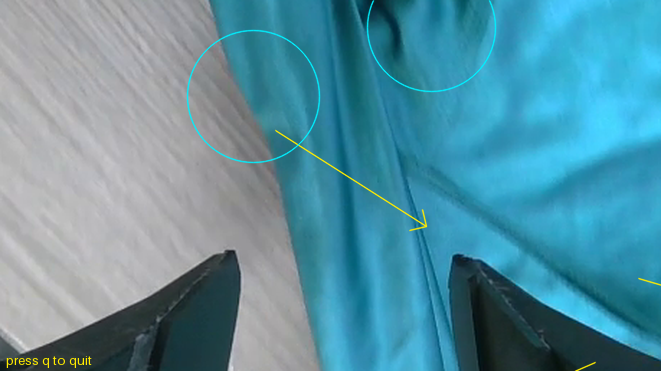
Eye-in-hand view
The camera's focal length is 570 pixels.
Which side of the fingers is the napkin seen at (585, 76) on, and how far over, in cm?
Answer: 9.0 cm to the right
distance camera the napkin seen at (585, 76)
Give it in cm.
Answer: 21.5 cm
